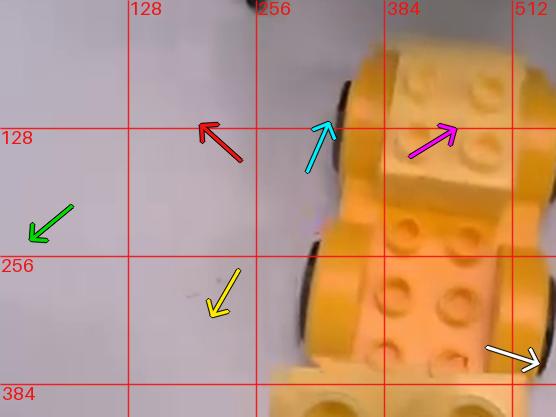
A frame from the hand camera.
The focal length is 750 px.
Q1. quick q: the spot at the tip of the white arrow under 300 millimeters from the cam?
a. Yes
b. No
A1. a

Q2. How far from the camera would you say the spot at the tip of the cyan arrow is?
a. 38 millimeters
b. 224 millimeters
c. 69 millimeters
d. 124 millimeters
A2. b

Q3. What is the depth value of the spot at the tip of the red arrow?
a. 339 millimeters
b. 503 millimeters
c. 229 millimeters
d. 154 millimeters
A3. c

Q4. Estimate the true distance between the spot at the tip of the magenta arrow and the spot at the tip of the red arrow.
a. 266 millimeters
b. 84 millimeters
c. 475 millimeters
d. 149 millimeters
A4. b

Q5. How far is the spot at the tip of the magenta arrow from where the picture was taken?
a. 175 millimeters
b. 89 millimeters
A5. a

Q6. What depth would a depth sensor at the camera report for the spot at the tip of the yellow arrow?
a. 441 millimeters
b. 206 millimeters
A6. b

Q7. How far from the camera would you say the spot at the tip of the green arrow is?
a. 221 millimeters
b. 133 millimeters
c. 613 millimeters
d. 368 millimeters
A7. a

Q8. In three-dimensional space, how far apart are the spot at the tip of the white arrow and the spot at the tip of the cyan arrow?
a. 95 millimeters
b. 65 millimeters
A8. a

